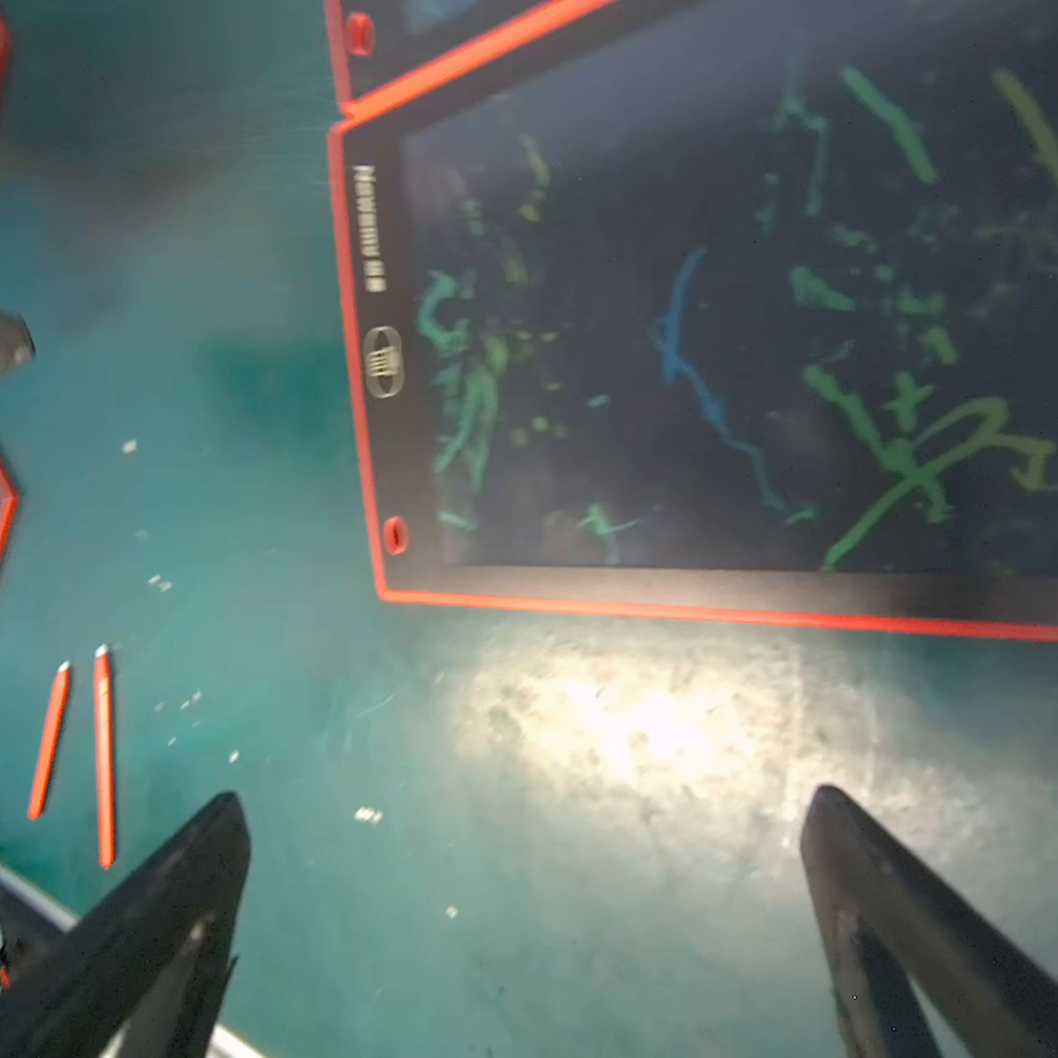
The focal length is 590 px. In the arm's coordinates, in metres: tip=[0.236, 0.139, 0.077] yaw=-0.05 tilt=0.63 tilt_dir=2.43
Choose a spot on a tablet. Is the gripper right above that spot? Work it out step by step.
Tablet: pixel (849, 314)
Going straight down, the gripper lands at: (669, 684)
Gap right in the picture ≈ 0.037 m
Gap up in the picture ≈ 0.085 m
Picture right, in the arm's axes = (cos(yaw), sin(yaw)) = (cos(-0.05), sin(-0.05)) = (0.999, -0.050)
Picture up, in the arm's axes = (-sin(yaw), cos(yaw)) = (0.050, 0.999)
Move = gap right × picture right + gap up × picture up = 0.037 × (0.999, -0.050) + 0.085 × (0.050, 0.999) = (0.041, 0.083) m
New position = tip + move = (0.236, 0.139) + (0.041, 0.083) = (0.277, 0.222) m
Distance to move = √(0.041² + 0.083²) = 0.093 m
Lined up (within 0.02 m)? 0.093 ≥ 0.02, so no
